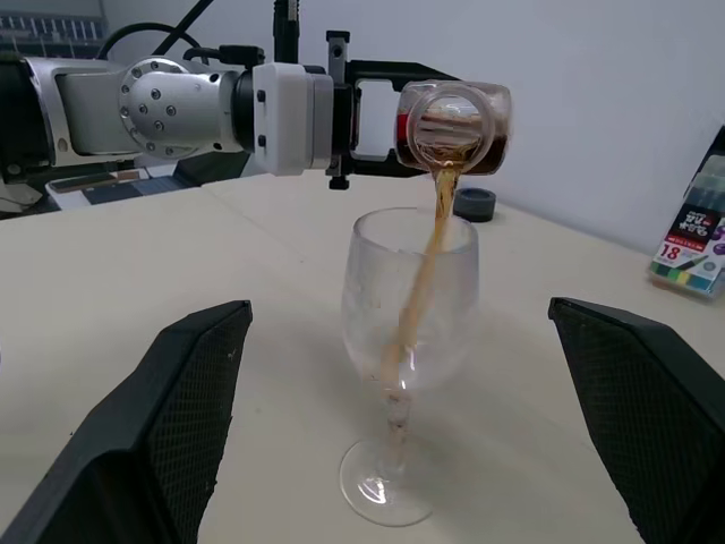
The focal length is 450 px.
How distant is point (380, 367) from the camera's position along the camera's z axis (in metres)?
0.233

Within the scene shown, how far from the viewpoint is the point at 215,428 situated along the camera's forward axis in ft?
0.258

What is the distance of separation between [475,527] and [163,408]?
0.857 feet

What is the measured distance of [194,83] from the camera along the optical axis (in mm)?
264

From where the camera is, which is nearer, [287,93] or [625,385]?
[625,385]

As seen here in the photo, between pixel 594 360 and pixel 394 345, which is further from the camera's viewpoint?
pixel 394 345

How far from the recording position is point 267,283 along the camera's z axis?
1.647ft

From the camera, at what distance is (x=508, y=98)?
0.744 ft

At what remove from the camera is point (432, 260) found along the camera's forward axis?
205 mm

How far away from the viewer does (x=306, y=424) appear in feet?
1.074

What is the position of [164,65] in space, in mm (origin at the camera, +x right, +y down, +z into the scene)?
(-117, -125, 268)

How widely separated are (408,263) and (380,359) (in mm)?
56

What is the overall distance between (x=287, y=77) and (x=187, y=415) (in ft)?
0.594

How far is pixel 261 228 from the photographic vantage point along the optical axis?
641mm

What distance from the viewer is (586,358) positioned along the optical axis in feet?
0.292

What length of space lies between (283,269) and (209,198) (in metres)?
0.289

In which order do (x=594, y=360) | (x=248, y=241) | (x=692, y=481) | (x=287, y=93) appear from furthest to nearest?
(x=248, y=241) > (x=287, y=93) > (x=594, y=360) > (x=692, y=481)

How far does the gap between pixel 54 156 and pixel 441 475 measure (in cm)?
31.3

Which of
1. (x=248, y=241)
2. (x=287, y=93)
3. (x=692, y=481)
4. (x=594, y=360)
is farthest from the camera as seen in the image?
(x=248, y=241)

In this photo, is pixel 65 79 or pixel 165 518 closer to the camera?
pixel 165 518

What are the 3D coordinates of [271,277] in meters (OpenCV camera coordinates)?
(-0.100, 0.007, 0.515)

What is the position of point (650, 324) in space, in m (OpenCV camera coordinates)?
(0.051, 0.009, 0.077)
